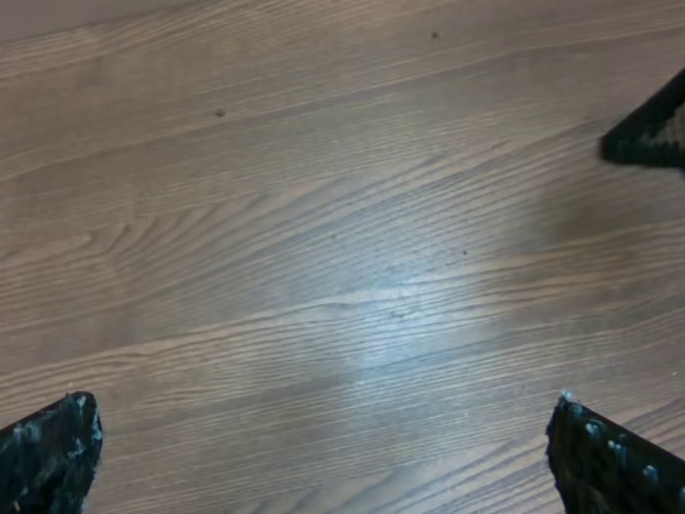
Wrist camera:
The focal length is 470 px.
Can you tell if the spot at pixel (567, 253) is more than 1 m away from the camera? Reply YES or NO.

NO

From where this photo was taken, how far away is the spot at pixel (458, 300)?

0.449 m

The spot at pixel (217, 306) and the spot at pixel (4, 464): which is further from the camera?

the spot at pixel (217, 306)

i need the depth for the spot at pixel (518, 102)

0.503 m

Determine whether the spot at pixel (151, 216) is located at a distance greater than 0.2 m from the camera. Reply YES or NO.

YES

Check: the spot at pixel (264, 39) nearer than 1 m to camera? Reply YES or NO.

YES

